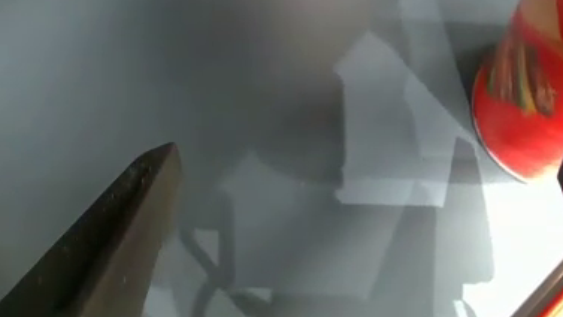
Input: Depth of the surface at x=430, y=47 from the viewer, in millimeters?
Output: 202 mm
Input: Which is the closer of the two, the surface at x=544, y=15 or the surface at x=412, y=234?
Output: the surface at x=544, y=15
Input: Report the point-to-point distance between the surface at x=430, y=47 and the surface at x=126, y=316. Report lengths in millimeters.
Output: 160 mm
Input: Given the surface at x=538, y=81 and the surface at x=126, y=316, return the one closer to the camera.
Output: the surface at x=126, y=316
